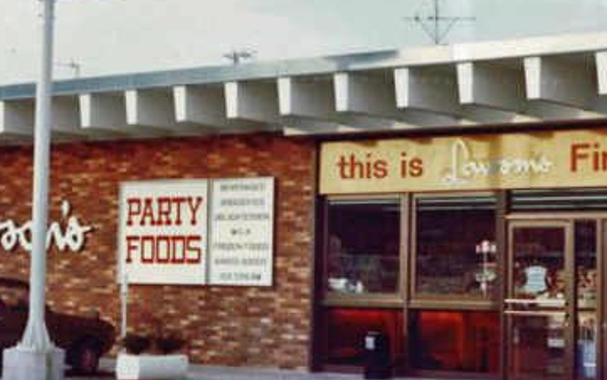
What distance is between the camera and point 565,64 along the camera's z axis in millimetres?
17300

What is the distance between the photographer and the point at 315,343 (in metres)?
20.7

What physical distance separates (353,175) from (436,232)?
1.66 metres

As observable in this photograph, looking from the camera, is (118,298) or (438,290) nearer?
(438,290)

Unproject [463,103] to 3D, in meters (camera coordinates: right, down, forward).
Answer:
(2.09, -1.13, 17.62)

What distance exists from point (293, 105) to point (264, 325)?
12.9 feet

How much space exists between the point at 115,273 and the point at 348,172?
17.0ft

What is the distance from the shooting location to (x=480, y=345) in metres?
19.1

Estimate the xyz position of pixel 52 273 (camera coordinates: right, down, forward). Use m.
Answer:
(-4.44, 1.47, 24.53)

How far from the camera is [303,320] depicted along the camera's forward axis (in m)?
20.8

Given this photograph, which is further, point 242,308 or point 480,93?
point 242,308

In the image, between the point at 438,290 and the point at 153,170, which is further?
the point at 153,170

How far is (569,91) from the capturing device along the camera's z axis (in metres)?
17.3

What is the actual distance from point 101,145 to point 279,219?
13.9 feet

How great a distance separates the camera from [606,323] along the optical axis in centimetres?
1767

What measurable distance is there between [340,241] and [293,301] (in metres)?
1.20

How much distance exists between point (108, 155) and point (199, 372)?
4708mm

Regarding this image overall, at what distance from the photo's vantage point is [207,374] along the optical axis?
67.7ft

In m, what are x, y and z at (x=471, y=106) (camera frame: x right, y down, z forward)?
(2.34, -1.16, 18.71)

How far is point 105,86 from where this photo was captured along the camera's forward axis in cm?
2150

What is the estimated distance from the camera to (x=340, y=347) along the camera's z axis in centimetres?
2068
